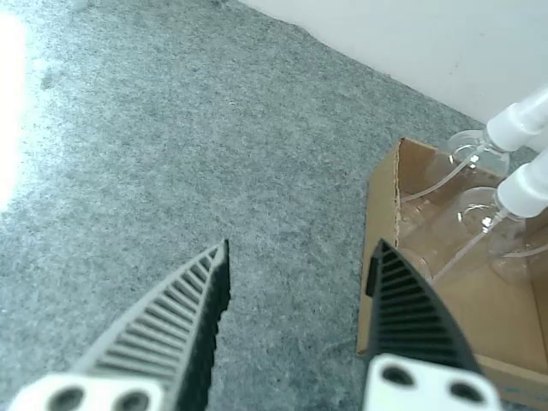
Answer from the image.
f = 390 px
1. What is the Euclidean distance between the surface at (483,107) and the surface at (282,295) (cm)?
37.7 centimeters
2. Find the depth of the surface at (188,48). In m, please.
0.351 meters
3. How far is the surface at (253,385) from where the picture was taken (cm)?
20.7 centimeters
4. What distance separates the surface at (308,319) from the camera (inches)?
9.2 inches
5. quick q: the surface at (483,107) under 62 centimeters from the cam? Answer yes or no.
Yes
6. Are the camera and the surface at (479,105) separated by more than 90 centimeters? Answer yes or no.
No
